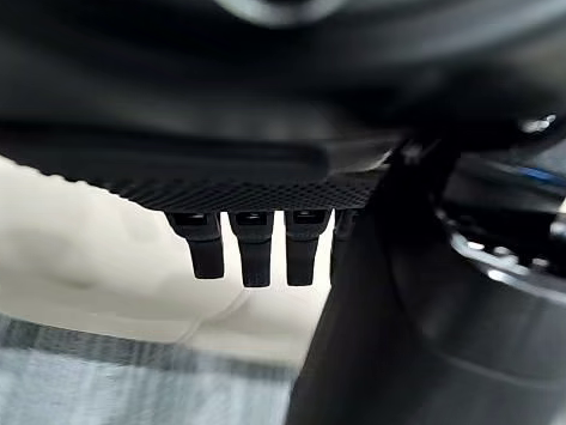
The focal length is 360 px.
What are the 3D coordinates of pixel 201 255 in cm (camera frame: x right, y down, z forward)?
(-3.6, 1.9, 16.1)

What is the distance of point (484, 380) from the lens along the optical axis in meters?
0.048

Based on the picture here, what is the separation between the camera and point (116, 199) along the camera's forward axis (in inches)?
8.57

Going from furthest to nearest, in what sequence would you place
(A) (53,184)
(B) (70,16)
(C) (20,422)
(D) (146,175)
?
(C) (20,422) → (A) (53,184) → (D) (146,175) → (B) (70,16)

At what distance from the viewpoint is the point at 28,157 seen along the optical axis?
63 mm

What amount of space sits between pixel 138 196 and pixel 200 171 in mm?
30

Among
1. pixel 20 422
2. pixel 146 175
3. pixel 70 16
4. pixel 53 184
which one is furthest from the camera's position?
pixel 20 422

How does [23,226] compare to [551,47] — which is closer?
[551,47]

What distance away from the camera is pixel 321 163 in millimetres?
65

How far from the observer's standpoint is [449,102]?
0.051 metres

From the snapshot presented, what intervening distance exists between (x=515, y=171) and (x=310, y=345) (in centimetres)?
4.7

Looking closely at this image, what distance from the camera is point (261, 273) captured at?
166 mm

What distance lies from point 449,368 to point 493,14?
44 mm

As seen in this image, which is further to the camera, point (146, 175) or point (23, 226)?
point (23, 226)

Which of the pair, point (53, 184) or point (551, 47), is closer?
point (551, 47)

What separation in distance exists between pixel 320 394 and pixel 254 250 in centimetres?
9.5

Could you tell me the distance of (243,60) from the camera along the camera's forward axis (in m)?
0.047

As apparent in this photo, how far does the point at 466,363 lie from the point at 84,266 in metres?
0.280

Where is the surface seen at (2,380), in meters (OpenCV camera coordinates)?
(-0.411, 0.246, 0.515)

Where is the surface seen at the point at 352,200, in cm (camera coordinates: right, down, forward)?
(1.9, -0.3, 10.1)

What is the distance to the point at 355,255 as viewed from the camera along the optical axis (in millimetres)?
61

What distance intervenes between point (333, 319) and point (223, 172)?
33 mm

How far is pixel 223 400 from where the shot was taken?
59.1cm
